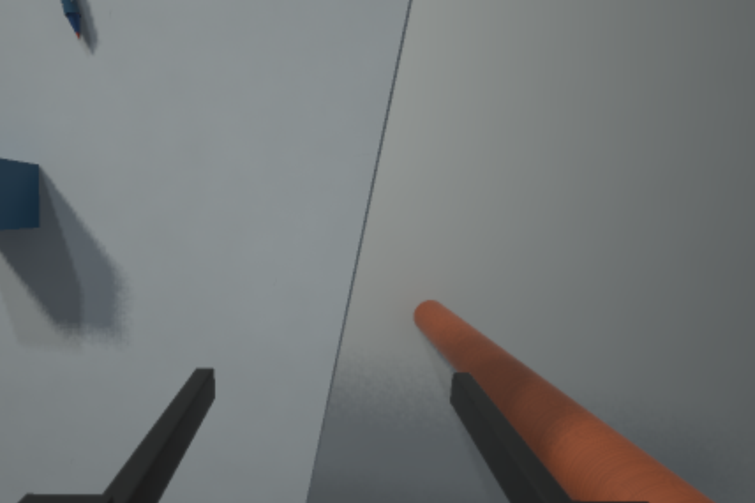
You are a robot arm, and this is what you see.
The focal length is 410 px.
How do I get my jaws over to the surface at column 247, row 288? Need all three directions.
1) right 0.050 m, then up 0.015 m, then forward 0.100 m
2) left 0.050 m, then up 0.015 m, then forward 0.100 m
2)
